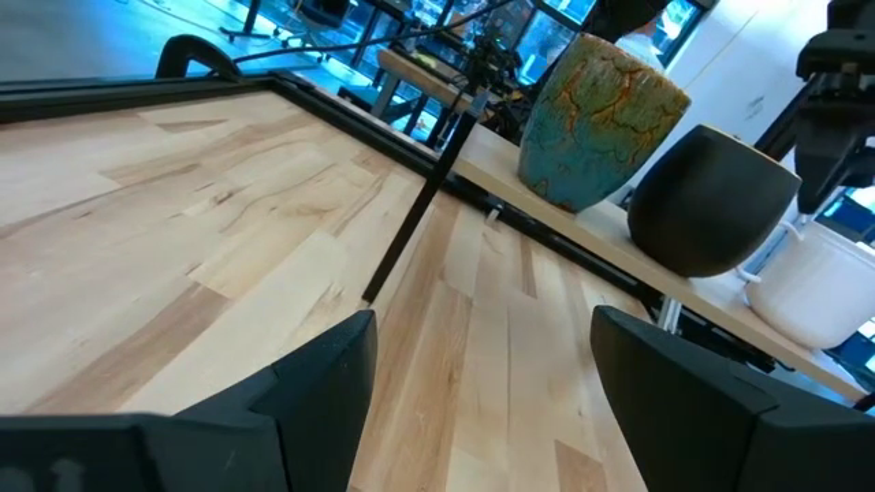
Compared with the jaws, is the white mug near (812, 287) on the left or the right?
Right, no doubt.
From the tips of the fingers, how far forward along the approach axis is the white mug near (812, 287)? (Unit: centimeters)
23.4cm ahead.
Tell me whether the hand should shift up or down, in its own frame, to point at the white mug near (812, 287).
Move down.
